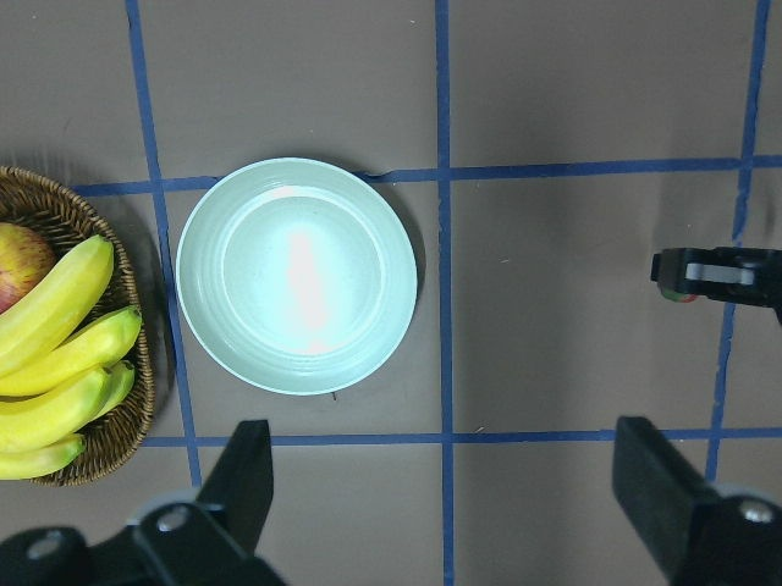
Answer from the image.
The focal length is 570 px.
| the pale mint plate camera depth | 47.8 centimeters |
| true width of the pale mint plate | 19.5 centimeters |
